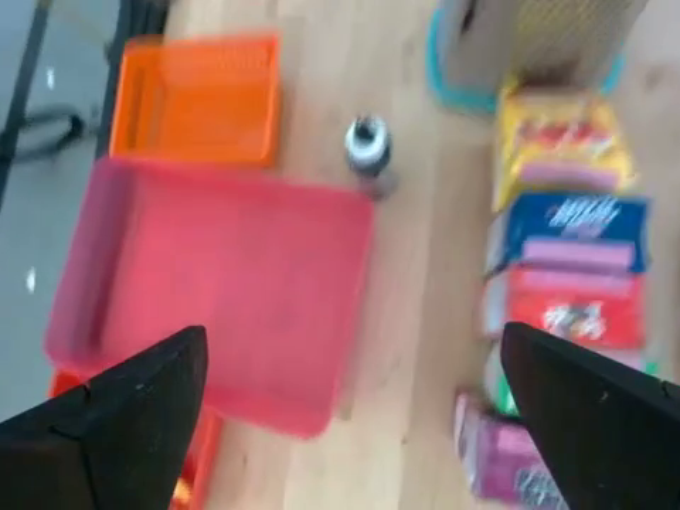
Would cropping away the right half of this picture keep the part of the purple box at <506, 468> in view?
A: yes
B: no
B
If I flick the blue box at <575, 231> sideways toward whichever left-or-right border of the image is farthest, does it go left or right?
A: right
B: left
B
